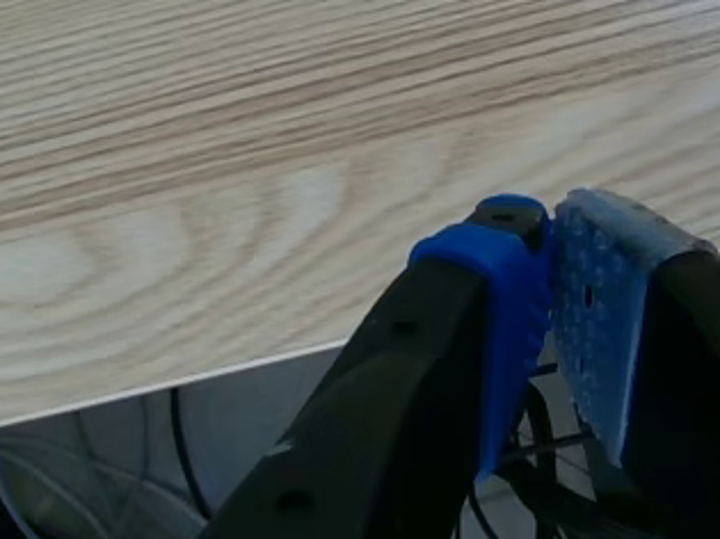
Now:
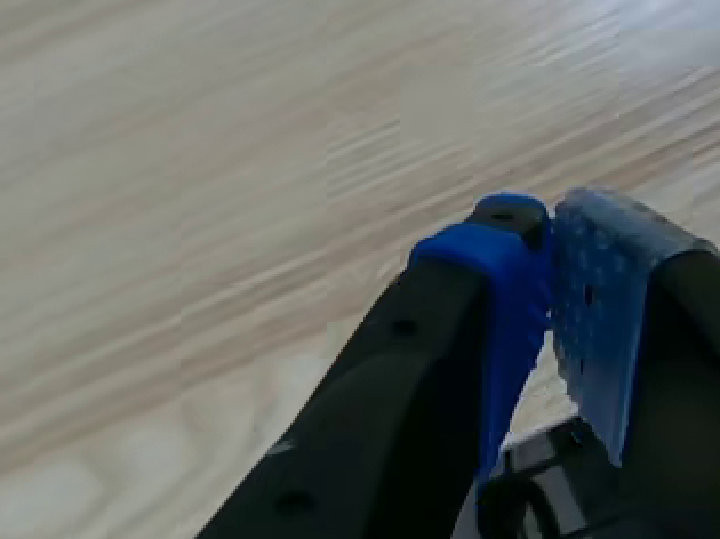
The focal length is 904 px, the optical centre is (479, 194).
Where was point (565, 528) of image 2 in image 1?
[558, 432]
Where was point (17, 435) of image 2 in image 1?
[13, 198]
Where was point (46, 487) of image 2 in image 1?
[34, 256]
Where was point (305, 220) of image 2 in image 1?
[345, 30]
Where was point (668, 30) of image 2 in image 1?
out of view
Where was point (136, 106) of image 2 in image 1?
out of view
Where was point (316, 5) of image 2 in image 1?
out of view
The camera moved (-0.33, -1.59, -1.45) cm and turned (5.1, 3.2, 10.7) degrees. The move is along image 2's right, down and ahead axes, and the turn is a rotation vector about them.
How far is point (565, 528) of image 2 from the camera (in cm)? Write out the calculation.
In image 1: (558, 432)
Lens distortion: small
With the camera's turn undone = (558, 432) rotated by (-5.1, -3.2, -10.7) degrees = (560, 504)
Disparity in y = 504 − 528 = -24 px
Pixels from centre = 504 − 194 = 310 px
Depth = (focal length × move down − pixels from centre × move ahead) ÷ disparity = (904 × (-1.59) − 310 × (-1.45)) ÷ (-24) = (-1437.36 − (-449.5)) ÷ (-24) = -987.86 ÷ (-24) = 41.2 cm
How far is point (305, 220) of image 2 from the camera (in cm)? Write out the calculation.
In image 1: (345, 30)
Lens distortion: small
With the camera's turn undone = (345, 30) rotated by (-5.1, -3.2, -10.7) degrees = (274, 143)
Disparity in y = 143 − 220 = -77 px
Pixels from centre = 143 − 194 = -51 px
Depth = (focal length × move down − pixels from centre × move ahead) ÷ disparity = (904 × (-1.59) − (-51) × (-1.45)) ÷ (-77) = (-1437.36 − 73.95) ÷ (-77) = -1511.31 ÷ (-77) = 19.6 cm
